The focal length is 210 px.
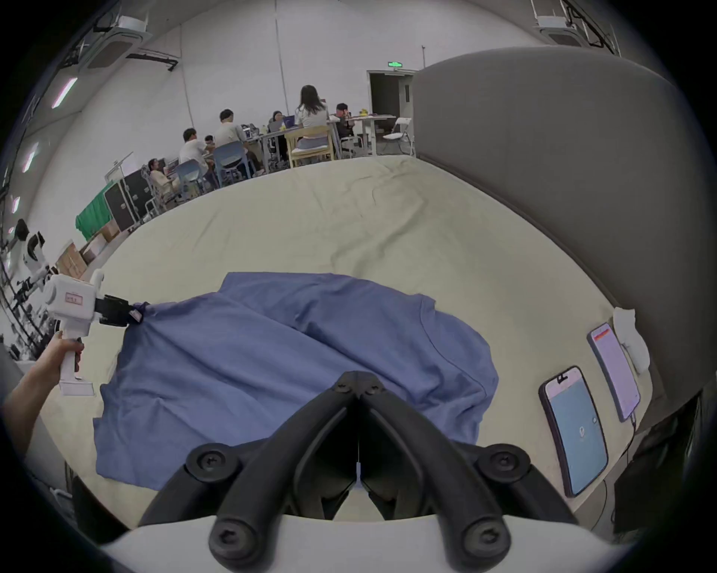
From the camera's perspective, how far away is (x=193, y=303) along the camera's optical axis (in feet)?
0.93

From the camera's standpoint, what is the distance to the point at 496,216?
0.46 metres

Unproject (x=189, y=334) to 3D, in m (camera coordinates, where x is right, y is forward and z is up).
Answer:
(-0.226, 0.223, -0.064)

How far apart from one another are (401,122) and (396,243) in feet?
13.30

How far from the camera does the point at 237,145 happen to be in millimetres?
2076

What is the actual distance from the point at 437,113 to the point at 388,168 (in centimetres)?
35.2

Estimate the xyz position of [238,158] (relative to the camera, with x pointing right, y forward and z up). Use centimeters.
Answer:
(-161.3, 223.8, 173.6)

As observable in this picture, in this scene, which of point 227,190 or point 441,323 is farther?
point 227,190

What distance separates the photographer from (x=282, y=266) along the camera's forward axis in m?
0.37

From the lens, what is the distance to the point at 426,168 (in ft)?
2.66

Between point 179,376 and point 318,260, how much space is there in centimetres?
28.3

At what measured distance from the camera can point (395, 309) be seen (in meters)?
0.24

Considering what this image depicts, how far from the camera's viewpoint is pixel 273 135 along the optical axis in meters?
2.52

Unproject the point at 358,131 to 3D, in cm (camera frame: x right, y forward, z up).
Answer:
(-0.1, 377.7, 332.8)

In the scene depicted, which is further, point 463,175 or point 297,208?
point 463,175

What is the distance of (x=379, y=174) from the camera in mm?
753

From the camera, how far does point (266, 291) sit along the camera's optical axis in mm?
304

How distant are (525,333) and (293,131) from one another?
2754mm

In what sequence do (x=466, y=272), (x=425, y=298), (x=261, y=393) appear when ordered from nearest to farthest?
(x=261, y=393) → (x=425, y=298) → (x=466, y=272)

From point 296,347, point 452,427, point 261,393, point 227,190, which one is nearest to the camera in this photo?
point 452,427

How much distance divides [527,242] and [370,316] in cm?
40.7

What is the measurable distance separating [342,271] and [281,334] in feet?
0.49

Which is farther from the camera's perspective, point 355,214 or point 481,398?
point 355,214
